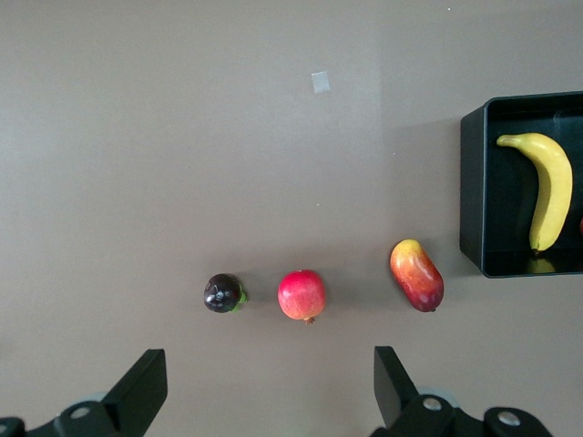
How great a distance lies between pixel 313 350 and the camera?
0.620m

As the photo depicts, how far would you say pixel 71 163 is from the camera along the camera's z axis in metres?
0.588

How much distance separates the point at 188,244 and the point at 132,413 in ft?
1.636

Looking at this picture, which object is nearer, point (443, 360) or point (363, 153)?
point (363, 153)

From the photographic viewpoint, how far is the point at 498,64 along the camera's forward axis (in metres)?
0.532

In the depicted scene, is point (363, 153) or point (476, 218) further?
point (363, 153)

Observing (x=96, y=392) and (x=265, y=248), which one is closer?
(x=265, y=248)

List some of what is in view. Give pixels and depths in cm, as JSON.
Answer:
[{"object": "banana", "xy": [547, 186], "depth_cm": 53.1}, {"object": "box", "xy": [472, 182], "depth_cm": 51.1}]

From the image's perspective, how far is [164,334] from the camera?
0.630 metres

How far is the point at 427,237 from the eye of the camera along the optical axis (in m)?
0.579

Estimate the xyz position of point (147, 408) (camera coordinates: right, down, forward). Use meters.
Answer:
(-0.055, 0.069, 0.131)

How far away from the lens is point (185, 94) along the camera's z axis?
0.561 m

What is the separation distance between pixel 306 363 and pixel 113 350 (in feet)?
1.158

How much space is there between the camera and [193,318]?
0.622 metres

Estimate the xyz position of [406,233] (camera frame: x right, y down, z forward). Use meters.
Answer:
(0.185, 0.018, 0.579)

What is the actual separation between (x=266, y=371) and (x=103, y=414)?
1.869 feet

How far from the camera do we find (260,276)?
1.979ft

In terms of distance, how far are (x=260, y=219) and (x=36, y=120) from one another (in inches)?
15.99
